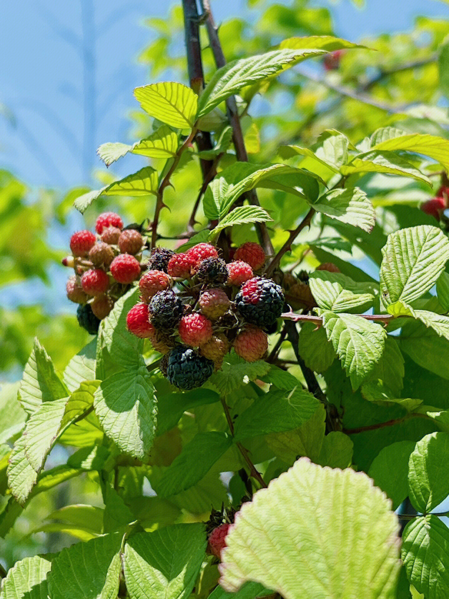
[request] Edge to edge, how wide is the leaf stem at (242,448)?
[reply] 0.2cm
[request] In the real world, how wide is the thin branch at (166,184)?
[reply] 0.2cm
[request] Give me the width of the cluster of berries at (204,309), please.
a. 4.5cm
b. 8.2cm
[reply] a
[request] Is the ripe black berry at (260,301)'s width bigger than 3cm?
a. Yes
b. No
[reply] b
